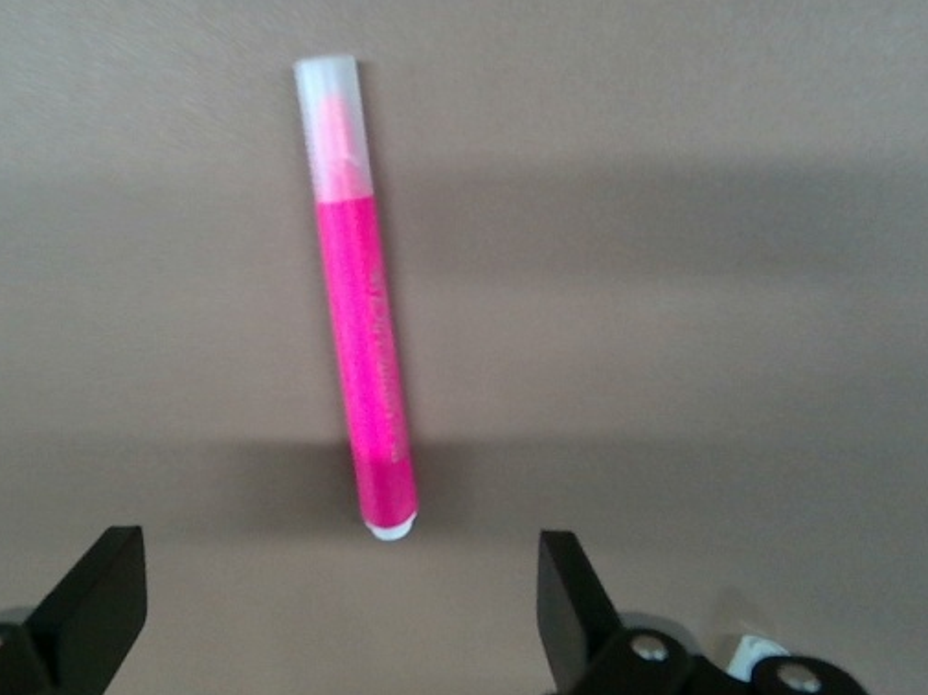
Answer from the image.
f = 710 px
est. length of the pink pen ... 5.2 inches
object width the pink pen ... 0.6 inches
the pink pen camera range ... 7.0 inches
